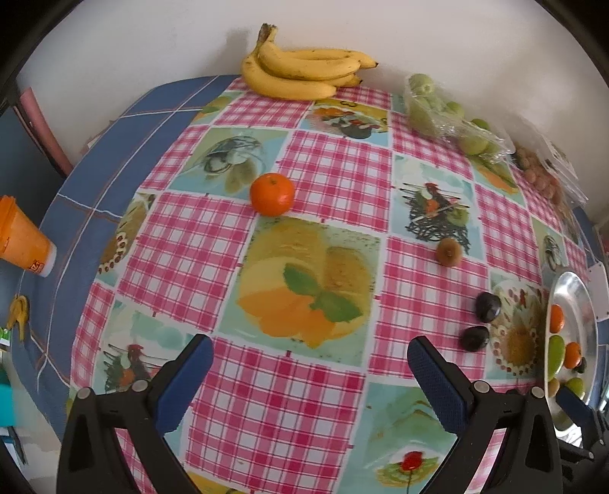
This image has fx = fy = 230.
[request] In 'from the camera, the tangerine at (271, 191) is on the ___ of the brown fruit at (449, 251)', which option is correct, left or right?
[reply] Left
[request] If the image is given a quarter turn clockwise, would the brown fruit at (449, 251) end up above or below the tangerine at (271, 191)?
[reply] Below
